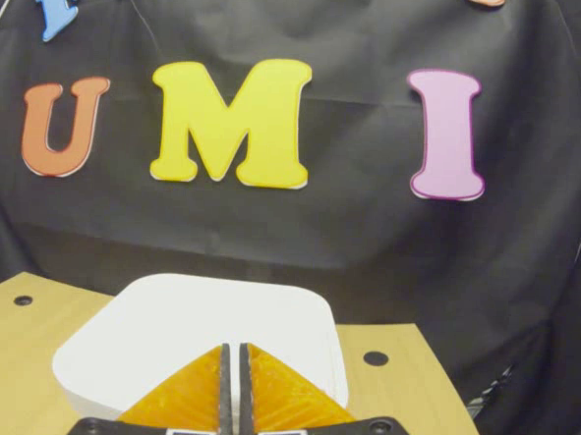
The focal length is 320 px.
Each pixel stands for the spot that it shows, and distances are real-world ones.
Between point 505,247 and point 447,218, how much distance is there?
0.200 m

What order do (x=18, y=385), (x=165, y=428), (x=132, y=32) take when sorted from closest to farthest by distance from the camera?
(x=165, y=428) < (x=18, y=385) < (x=132, y=32)

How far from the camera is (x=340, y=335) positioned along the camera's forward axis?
67.7cm

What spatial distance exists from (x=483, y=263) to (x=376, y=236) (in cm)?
29.4

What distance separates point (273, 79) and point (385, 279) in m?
0.539

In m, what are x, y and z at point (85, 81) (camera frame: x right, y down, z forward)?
(-0.510, -0.400, 0.607)

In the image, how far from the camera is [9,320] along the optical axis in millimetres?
481

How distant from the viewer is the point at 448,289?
66.0 cm

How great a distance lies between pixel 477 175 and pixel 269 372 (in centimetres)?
61.5

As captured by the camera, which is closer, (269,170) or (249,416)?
(249,416)

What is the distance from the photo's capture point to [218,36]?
22.64 inches

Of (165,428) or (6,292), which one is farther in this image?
(6,292)

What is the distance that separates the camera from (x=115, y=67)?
60.1 centimetres

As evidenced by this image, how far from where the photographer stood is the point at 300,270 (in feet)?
2.196

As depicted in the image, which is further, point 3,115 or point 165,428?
point 3,115

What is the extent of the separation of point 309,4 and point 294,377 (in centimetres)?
75.2

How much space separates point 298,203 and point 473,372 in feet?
2.462

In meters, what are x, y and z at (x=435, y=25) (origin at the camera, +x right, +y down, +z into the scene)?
(0.355, -0.478, 0.524)

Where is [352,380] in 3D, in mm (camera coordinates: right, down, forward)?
(132, 353, 524)

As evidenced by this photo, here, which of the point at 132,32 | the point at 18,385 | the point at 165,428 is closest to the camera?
the point at 165,428

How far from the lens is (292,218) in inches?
25.61

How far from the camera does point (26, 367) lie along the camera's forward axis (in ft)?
1.209

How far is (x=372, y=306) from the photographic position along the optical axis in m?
0.692
